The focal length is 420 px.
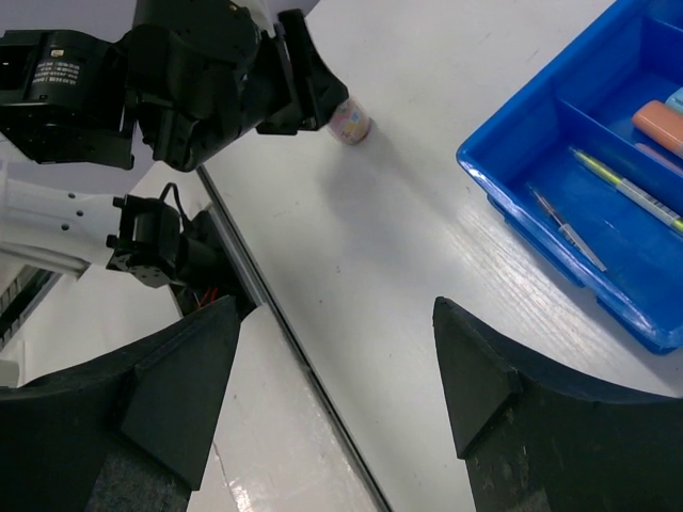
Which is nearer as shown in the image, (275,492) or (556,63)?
(556,63)

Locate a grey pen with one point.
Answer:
[566, 228]

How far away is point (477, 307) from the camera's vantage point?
36.7 centimetres

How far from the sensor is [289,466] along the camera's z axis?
410mm

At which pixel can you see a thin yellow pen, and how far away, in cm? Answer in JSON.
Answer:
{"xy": [630, 192], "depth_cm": 32.0}

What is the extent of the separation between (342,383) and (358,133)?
275 millimetres

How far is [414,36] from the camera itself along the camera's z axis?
1.680ft

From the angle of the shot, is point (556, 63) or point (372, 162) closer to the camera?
point (556, 63)

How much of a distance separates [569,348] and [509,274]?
7.5 cm

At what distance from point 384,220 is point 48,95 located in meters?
0.302

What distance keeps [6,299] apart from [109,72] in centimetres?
91.1

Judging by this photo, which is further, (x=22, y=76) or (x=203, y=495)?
(x=203, y=495)

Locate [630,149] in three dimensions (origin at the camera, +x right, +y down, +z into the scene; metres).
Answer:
(0.197, -0.073, 0.292)

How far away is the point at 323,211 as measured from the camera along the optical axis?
50.0cm

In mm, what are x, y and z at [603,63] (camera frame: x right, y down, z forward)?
(199, -149, 326)

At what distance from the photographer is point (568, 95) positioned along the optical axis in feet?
1.093

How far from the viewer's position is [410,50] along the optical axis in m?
0.508

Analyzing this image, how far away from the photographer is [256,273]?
20.81 inches

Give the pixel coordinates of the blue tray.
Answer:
(502, 181)

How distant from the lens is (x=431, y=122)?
0.458m
